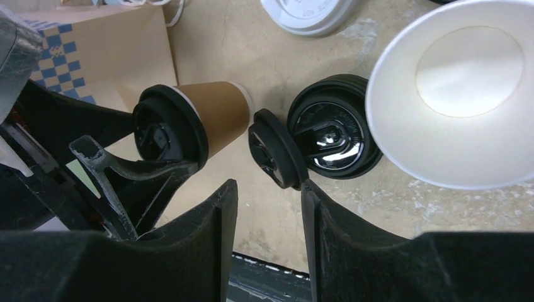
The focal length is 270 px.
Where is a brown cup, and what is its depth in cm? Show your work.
Location: (219, 100)
Endpoints: (206, 83), (235, 139)
Span in the image = sqrt((235 - 206)^2 + (139 - 83)^2) = 63 px
True span ≈ 6.3 cm
Depth = focal length * true span / span in the image = 270 * 6.3 / 63 = 27.0 cm
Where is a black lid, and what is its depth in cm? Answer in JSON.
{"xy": [169, 132], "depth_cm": 23.2}
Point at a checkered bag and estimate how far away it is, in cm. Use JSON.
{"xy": [106, 58], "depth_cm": 30.2}
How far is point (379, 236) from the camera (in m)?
0.07
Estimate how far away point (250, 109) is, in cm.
29.5
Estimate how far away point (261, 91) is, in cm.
29.6
